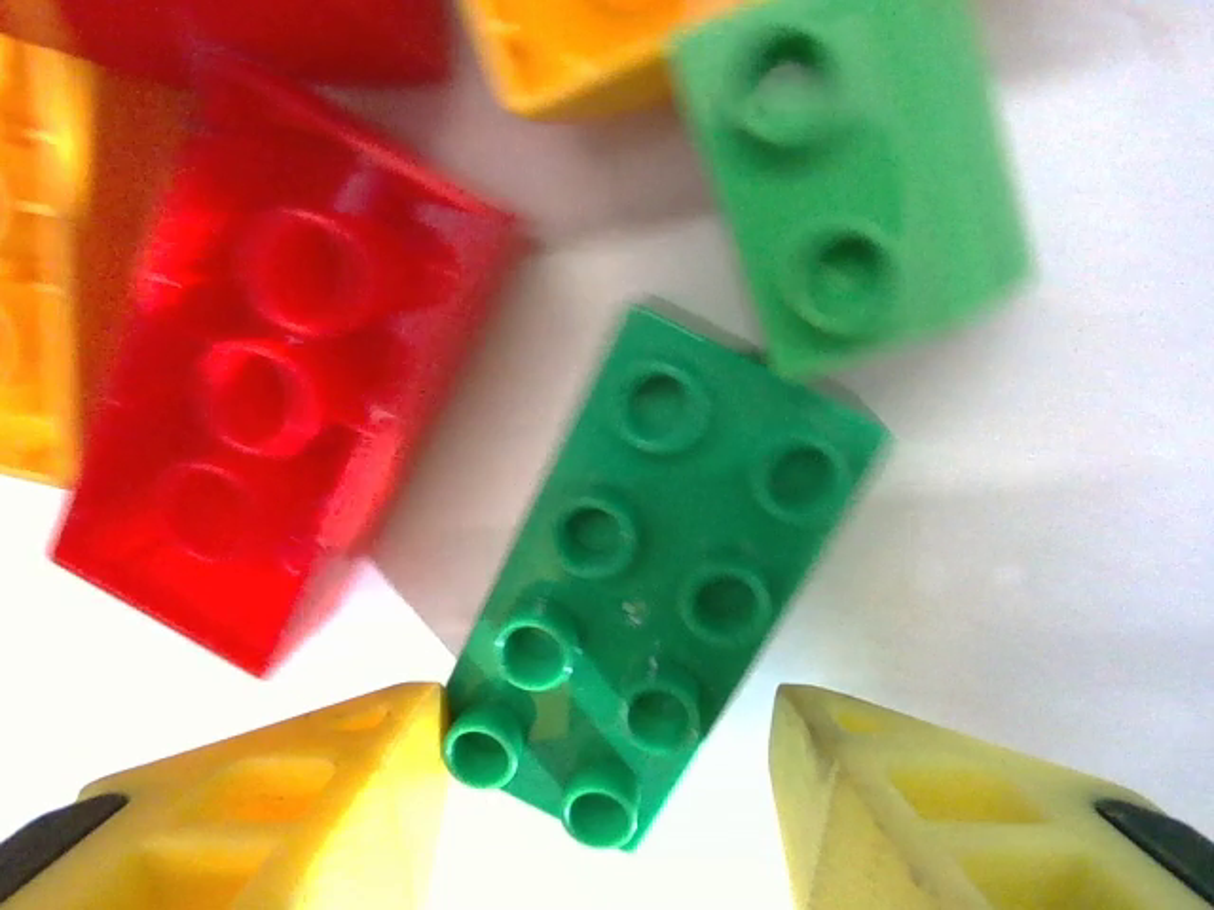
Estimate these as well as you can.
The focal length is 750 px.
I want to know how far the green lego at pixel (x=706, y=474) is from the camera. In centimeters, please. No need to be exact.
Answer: Its depth is about 8 cm.
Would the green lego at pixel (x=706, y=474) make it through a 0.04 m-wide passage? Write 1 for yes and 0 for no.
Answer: 1
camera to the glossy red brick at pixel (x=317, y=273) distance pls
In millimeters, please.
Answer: About 80 mm.
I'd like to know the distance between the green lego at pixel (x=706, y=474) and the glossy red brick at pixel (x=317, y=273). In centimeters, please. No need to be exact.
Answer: approx 5 cm
